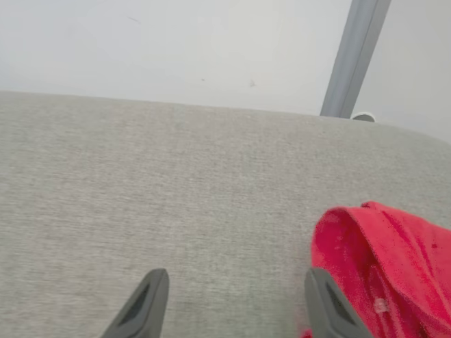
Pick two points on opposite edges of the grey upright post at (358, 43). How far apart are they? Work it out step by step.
Actual size: about 4.8 cm
Endpoints: (341, 38), (374, 49)
Size in the image = sqrt((374 - 341)^2 + (49 - 38)^2) = 35 px
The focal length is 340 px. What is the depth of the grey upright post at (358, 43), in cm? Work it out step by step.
Depth = focal length * actual size / size in the image = 340 * 4.8 / 35 = 46.6 cm
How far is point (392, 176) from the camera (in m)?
0.252
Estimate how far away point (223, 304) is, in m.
0.160
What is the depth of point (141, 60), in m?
0.441
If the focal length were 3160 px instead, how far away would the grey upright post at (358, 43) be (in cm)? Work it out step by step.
Depth = focal length * actual size / size in the image = 3160 * 4.8 / 35 = 433.4 cm
